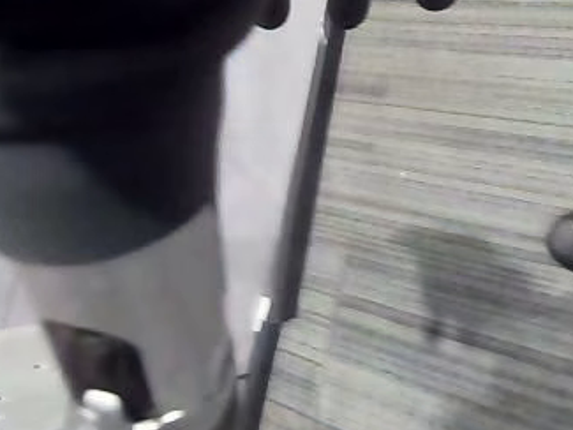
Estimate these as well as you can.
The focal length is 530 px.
[request] Which has the larger distance to the camera, point [279, 409] or point [483, 323]? Tell me briefly.
[reply] Given point [279, 409] and point [483, 323], the farther one from the lens is point [279, 409].
[request] how far away is point [401, 256] from point [238, 60]
I need it in cm. No need to be exact. Tell me briefly.
[reply] The vector from point [238, 60] to point [401, 256] has a length of 30 centimeters.
[request] Can you tell how far point [238, 60] is from the camera, in cm? No need to be exact. Tell me briefly.
[reply] The distance from the camera to point [238, 60] is 52 centimeters.
[request] I'd like the distance from the camera to point [401, 256]. I need it in cm. No need to be exact. Tell me briefly.
[reply] Point [401, 256] is at a depth of 64 centimeters.
[request] Which sits further from the lens, point [268, 406] or point [494, 235]? Tell me briefly.
[reply] Between point [494, 235] and point [268, 406], the object deeper in the scene is point [268, 406].
[request] Along the viewing direction, how far away is point [508, 7], in cm? No need to be exact. Tell me briefly.
[reply] From the viewpoint of this photo, point [508, 7] is 59 centimeters away.
